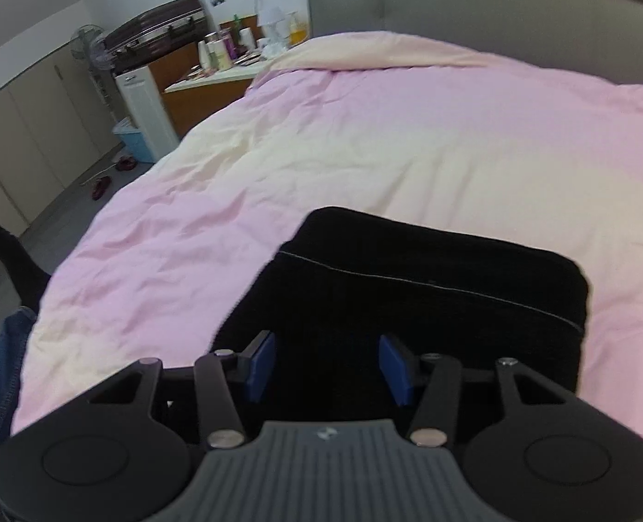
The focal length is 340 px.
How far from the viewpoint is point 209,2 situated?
1.38m

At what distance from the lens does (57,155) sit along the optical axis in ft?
7.03

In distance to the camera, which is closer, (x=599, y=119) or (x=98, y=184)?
(x=599, y=119)

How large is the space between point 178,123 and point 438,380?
1769mm

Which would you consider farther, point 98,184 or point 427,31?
point 98,184

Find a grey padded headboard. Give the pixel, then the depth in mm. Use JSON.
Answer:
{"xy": [494, 8], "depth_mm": 641}

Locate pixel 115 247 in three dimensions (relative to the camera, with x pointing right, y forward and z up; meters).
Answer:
(-0.298, 0.437, 0.019)

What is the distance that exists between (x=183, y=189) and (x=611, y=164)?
0.64m

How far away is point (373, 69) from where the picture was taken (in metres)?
0.68

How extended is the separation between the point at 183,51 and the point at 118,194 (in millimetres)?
1318

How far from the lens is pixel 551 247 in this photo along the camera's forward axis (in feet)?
0.97

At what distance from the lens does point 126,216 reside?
0.47 meters

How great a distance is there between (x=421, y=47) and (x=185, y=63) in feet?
4.30

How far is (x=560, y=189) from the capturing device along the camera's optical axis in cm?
33.8

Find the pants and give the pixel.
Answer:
(425, 289)

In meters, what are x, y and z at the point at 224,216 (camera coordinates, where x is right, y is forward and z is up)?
(-0.126, 0.433, 0.057)

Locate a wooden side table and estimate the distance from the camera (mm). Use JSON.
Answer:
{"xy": [204, 81], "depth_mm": 1242}

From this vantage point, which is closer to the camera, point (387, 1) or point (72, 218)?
point (387, 1)

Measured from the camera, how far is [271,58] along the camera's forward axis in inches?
46.02

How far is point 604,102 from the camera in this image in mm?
419
